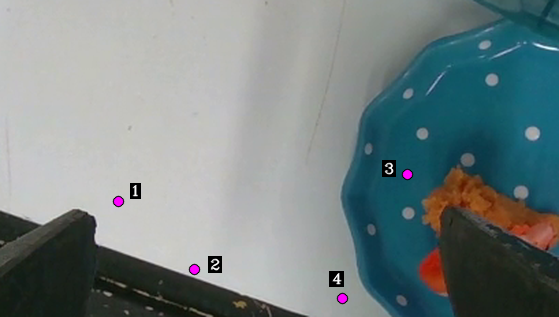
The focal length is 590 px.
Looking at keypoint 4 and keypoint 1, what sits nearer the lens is keypoint 4.
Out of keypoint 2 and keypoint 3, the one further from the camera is keypoint 2.
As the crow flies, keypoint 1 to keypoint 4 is 178 mm.
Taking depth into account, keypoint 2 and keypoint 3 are 162 mm apart.
